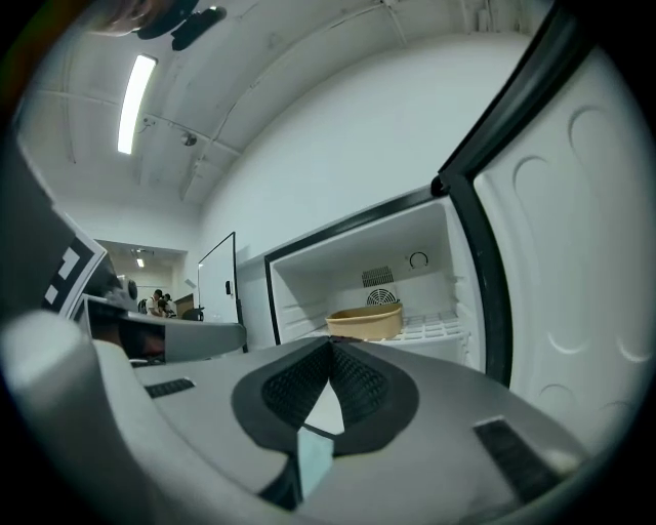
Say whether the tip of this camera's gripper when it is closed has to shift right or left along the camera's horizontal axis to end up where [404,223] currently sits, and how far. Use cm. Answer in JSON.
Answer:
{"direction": "right", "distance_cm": 12.4}

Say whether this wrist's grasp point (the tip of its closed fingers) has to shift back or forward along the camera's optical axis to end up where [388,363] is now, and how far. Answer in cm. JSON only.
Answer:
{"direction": "back", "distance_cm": 4.7}

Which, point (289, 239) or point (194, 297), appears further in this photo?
point (194, 297)

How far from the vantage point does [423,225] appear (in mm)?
226

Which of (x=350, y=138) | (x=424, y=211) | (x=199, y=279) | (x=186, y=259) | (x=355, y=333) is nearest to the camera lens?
(x=424, y=211)

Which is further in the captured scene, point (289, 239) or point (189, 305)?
point (189, 305)

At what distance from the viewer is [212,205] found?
6.980 ft

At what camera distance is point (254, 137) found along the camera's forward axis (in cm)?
159.7

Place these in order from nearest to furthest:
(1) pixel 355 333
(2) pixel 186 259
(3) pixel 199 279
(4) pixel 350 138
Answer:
(1) pixel 355 333 → (4) pixel 350 138 → (3) pixel 199 279 → (2) pixel 186 259

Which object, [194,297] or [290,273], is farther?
[194,297]

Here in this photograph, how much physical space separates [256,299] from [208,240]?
1.50 metres

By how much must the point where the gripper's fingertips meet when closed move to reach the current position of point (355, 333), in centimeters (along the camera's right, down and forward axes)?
(6.0, 9.6, 18.4)

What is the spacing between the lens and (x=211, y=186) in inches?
86.40

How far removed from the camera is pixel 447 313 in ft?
0.97

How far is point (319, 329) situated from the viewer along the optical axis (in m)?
0.42

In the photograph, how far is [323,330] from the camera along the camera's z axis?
1.346 feet

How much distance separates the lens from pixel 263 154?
1362 millimetres

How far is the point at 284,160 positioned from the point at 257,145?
0.79 m

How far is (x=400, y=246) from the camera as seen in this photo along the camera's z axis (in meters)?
0.35

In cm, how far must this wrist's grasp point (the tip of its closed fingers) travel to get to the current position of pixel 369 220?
18.5

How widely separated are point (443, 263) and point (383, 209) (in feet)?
0.71

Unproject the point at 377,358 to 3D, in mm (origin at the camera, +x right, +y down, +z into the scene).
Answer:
(24, 49, 68)

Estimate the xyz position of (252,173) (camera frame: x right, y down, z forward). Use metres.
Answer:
(-0.814, -0.920, 1.433)

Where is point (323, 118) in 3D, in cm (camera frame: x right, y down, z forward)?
(-4.2, -110.8, 96.2)

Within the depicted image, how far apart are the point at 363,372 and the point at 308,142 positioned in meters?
1.36

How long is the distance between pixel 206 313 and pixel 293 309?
72.23 inches

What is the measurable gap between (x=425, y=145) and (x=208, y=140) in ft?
7.63
